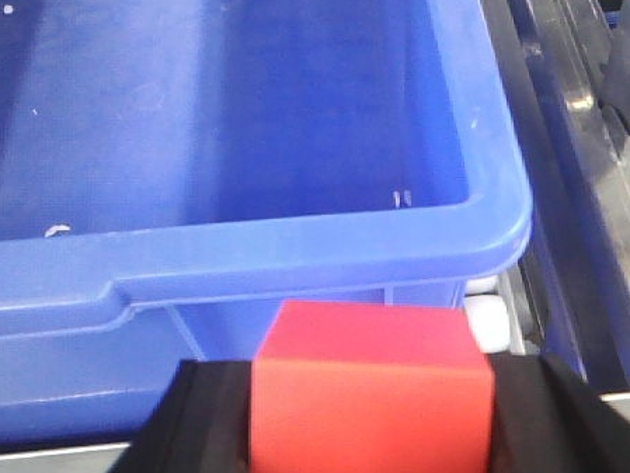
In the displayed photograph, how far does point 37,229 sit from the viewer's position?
1.358 feet

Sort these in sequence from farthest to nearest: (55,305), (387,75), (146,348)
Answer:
(387,75) → (146,348) → (55,305)

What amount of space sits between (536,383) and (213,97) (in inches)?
15.42

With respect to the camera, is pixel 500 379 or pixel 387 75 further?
pixel 387 75

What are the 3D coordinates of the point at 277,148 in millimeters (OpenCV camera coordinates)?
(-23, -55, 434)

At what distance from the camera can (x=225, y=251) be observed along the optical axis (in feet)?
0.639

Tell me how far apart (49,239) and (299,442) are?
0.132 meters

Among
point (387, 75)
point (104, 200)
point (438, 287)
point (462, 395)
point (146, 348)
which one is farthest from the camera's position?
point (387, 75)

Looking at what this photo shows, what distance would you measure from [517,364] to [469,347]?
1.1 centimetres

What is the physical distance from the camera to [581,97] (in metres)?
0.409

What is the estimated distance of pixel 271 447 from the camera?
95 mm

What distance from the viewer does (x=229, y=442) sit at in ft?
0.294

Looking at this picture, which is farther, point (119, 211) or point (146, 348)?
point (119, 211)

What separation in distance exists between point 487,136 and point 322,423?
136 mm

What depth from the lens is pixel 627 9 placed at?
0.349 metres

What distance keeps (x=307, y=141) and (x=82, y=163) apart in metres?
0.139

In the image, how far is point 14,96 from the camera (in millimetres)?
478

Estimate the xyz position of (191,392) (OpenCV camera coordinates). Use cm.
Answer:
(-1.7, 2.2, 10.2)

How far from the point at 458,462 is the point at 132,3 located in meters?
0.499

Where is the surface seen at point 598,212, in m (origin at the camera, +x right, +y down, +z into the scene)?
(0.155, -0.013, 0.369)

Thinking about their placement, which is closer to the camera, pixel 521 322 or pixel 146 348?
pixel 146 348

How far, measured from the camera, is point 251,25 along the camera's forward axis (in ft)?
1.637

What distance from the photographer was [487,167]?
0.201m
